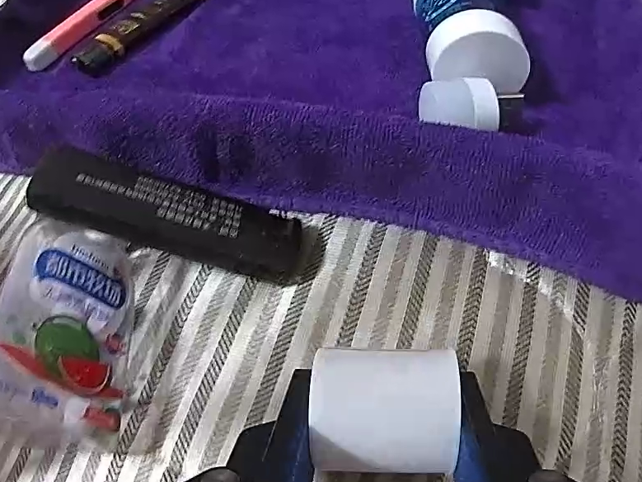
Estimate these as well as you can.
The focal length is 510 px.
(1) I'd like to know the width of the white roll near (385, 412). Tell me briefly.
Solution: About 1.2 inches.
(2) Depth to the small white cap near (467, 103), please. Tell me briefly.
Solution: Around 6.0 inches.
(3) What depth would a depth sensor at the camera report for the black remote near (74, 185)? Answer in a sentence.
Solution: I'd say 4.5 inches.
